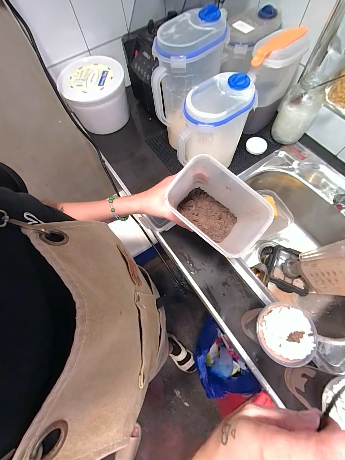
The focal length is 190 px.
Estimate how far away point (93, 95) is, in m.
0.594
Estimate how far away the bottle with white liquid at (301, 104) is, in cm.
57.3
